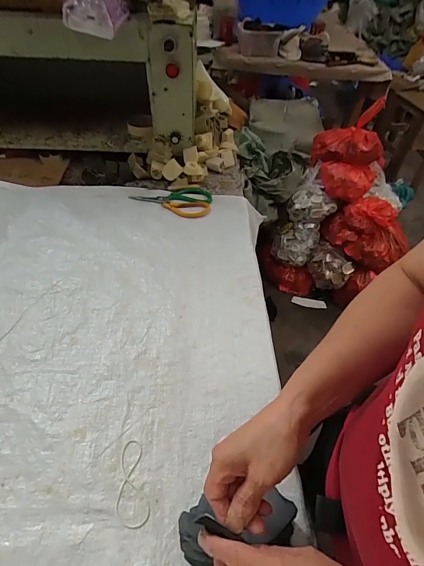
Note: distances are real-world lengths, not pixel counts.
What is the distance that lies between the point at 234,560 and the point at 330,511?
116 millimetres

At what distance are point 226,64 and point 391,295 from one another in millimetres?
1562

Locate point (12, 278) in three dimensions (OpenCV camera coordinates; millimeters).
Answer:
(-380, -9, 641)

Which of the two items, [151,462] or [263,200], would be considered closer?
[151,462]

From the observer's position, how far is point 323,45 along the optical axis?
1725mm

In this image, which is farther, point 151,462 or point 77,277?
point 77,277

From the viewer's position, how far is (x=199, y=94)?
3.018 feet

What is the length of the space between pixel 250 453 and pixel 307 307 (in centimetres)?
133.4

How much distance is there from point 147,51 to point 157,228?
355 millimetres

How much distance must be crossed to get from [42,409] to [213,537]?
32.0 centimetres

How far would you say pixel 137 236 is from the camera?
2.390ft

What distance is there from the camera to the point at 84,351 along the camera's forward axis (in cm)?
55.1

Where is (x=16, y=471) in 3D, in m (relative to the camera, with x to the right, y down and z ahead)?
(-0.252, 0.244, 0.436)

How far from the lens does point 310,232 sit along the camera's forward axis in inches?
59.07

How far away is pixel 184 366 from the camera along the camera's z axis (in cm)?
54.4

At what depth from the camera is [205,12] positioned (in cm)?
148.5

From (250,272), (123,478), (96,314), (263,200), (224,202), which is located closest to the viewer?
(123,478)

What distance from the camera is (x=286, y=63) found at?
1.597m

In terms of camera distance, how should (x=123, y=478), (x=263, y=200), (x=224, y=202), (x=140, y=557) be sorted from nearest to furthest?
(x=140, y=557)
(x=123, y=478)
(x=224, y=202)
(x=263, y=200)

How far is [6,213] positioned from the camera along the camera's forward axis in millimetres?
746

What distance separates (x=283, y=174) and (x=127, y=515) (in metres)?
1.347

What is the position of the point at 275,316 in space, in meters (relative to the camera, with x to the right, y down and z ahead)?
(0.282, 0.150, 1.494)
